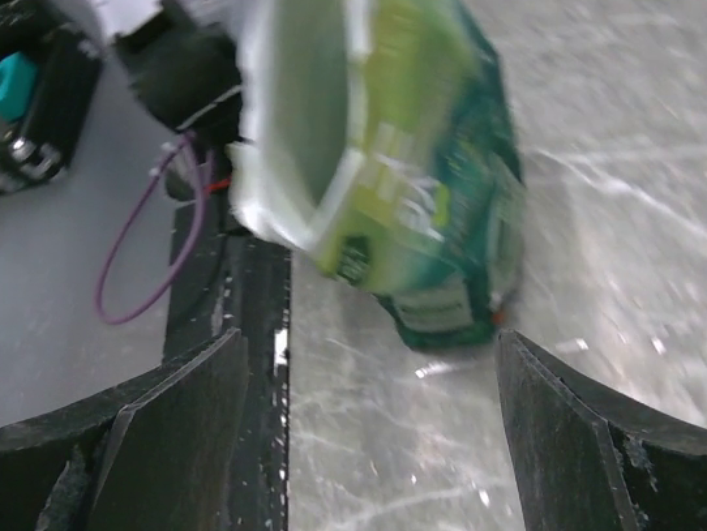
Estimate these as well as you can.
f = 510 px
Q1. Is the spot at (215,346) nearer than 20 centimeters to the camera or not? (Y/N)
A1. Y

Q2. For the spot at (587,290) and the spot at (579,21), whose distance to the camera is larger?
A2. Farther: the spot at (579,21)

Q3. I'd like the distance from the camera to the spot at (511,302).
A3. 35.3 centimeters.

